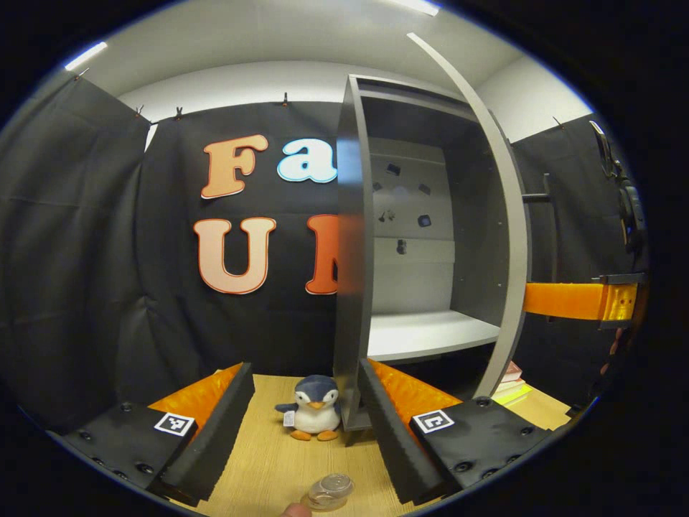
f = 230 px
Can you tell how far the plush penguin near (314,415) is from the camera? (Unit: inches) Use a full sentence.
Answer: The plush penguin near (314,415) sits 16.9 in from the camera.
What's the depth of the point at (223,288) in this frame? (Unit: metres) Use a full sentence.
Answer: The point at (223,288) appears at a camera distance of 0.756 m.
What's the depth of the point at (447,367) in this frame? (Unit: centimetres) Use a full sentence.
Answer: The z-distance from the camera to the point at (447,367) is 59.4 cm.
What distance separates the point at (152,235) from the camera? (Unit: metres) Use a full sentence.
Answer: Along the camera's viewing axis, the point at (152,235) is 0.677 m out.
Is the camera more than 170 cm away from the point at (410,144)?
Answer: No.
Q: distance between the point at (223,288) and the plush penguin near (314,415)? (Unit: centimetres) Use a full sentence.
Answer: The segment joining the point at (223,288) and the plush penguin near (314,415) has a length of 59.4 cm.
